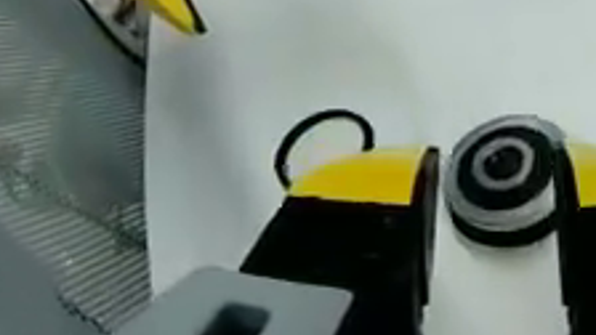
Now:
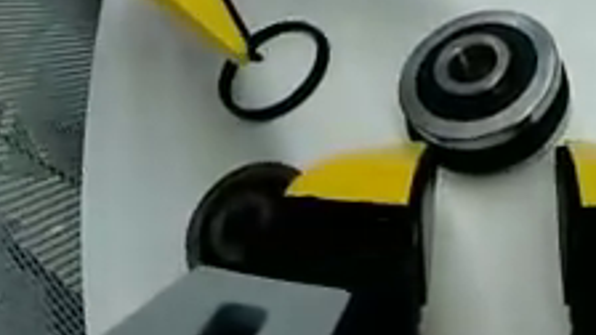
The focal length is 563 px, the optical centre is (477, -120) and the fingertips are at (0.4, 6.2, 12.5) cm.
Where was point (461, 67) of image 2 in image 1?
[493, 165]
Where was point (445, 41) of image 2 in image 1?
[480, 142]
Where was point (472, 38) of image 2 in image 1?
[502, 141]
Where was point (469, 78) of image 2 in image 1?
[501, 175]
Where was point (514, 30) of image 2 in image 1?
[535, 132]
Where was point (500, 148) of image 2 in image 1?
[528, 229]
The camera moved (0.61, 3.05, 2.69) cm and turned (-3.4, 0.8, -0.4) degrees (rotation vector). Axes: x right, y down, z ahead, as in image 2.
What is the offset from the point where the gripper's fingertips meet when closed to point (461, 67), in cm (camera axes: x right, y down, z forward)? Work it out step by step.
Match in image 1: (493, 165)
Lens distortion: too large to triangulate
Depth ≈ 13.4 cm
Right of the camera ≈ -0.4 cm
Down from the camera ≈ 4.6 cm
Offset = (right, down, depth) - fingertips = (-0.4, 4.6, 13.4) - (0.4, 6.2, 12.5) = (-0.8, -1.6, 0.9) cm
Would closing now pinch that exact spot? maybe
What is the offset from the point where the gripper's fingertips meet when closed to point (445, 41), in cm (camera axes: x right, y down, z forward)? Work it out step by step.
Match in image 1: (480, 142)
Lens distortion: too large to triangulate
Depth ≈ 14.4 cm
Right of the camera = (x - centre x) × depth / focal length = (445 - 477) × 14.4 / 563 = -0.8 cm
Down from the camera = (y - centre y) × depth / focal length = (41 - (-120)) × 14.4 / 563 = 4.1 cm
Offset = (right, down, depth) - fingertips = (-0.8, 4.1, 14.4) - (0.4, 6.2, 12.5) = (-1.2, -2.1, 1.9) cm
Would closing now pinch that exact spot? no
